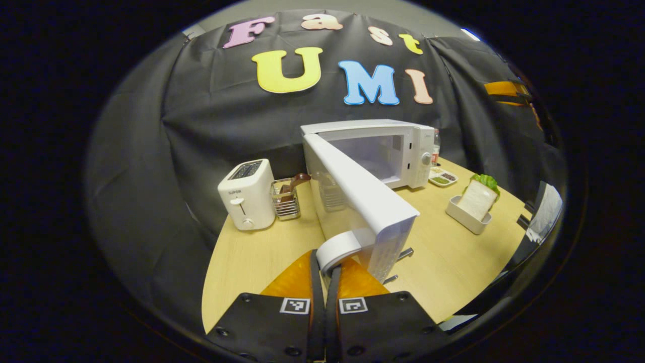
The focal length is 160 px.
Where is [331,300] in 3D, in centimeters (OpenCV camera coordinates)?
(0.5, 7.6, 7.0)

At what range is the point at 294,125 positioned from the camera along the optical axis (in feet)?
2.258

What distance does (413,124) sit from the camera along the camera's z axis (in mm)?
486

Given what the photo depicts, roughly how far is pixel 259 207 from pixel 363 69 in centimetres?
93.3

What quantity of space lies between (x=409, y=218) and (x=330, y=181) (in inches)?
4.41

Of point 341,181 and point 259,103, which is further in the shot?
point 259,103

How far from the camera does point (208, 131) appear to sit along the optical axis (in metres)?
0.576

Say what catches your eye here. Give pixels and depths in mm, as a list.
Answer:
- white door handle (338, 248): 123 mm
- microwave oven (376, 151): 676 mm
- microwave door (360, 194): 126 mm

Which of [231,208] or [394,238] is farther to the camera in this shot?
[231,208]

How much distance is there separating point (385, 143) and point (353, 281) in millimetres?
626

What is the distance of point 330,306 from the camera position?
2.54 inches

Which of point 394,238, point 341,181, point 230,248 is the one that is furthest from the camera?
point 230,248

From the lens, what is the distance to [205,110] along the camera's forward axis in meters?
0.529

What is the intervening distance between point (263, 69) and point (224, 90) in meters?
0.212

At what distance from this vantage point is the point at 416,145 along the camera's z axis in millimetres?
482

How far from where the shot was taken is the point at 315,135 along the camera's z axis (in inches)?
15.09

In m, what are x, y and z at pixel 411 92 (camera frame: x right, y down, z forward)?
(0.568, -0.671, 0.756)

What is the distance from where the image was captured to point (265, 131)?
0.661 m
